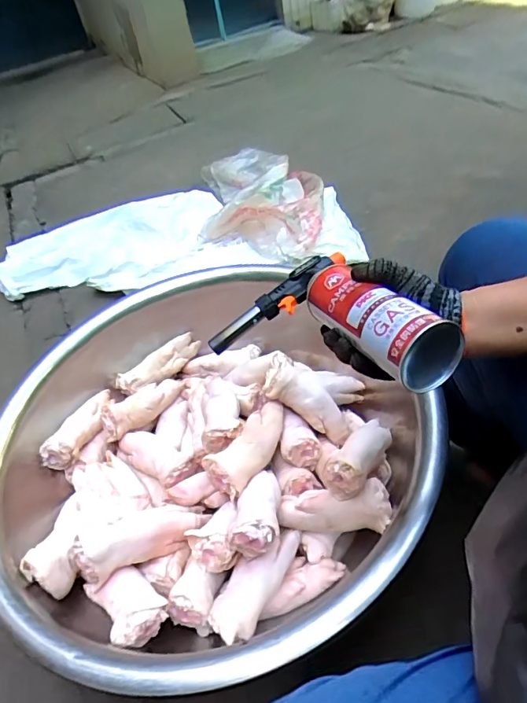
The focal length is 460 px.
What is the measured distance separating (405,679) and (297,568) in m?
0.389

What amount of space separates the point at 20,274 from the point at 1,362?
1.179 feet

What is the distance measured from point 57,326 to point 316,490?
0.907 meters

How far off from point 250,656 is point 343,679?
19.8 centimetres

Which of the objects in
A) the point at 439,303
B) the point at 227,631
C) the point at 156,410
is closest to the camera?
the point at 439,303

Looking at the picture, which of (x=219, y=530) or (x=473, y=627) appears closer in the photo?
(x=473, y=627)

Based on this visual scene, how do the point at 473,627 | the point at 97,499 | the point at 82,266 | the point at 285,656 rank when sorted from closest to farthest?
the point at 473,627
the point at 285,656
the point at 97,499
the point at 82,266

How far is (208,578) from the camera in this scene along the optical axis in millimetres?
633

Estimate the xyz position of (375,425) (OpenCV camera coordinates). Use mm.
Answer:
(183, 120, 760)

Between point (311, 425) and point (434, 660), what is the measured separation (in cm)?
46.2

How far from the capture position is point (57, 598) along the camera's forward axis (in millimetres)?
627

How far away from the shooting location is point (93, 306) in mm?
1354

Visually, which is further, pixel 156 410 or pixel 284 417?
pixel 156 410

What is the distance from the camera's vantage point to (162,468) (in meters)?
0.766

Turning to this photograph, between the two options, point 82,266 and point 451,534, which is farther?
point 82,266

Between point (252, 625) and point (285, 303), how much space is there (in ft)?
1.350

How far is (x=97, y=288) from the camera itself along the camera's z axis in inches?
53.96

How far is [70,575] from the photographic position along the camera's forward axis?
2.063 feet

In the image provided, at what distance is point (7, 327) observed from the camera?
1.357 meters

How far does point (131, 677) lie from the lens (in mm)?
488

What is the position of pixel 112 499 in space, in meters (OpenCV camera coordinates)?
(-0.236, 0.231, 0.725)

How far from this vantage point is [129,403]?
2.842 ft

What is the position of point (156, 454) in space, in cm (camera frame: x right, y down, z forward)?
(-18.4, 17.6, 79.7)
